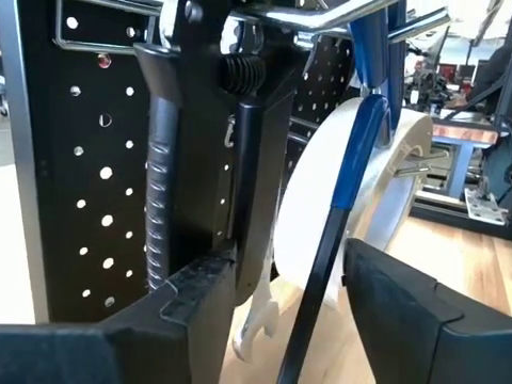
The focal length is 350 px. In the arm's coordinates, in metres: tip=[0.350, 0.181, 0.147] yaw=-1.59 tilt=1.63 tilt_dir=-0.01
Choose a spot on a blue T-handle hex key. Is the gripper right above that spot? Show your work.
Blue T-handle hex key: pixel (363, 139)
Spot straight below the gripper: below the image
Error right in the image ≈ 0.015 m
Error up in the image ≈ -0.003 m
Image right, in the arm's axes = (cos(yaw), sin(yaw)) = (cos(-1.59), sin(-1.59)) = (-0.019, -1.000)
Image up, in the arm's axes = (-sin(yaw), cos(yaw)) = (1.000, -0.019)
Move = error right × image right + error up × image up = 0.015 × (-0.019, -1.000) + (-0.003) × (1.000, -0.019) = (-0.003, -0.015) m
New position = tip + move = (0.350, 0.181) + (-0.003, -0.015) = (0.347, 0.166) m
Distance to move = √((-0.003)² + (-0.015)²) = 0.015 m
Lined up (within 0.02 m)? 0.015 < 0.02, so yes
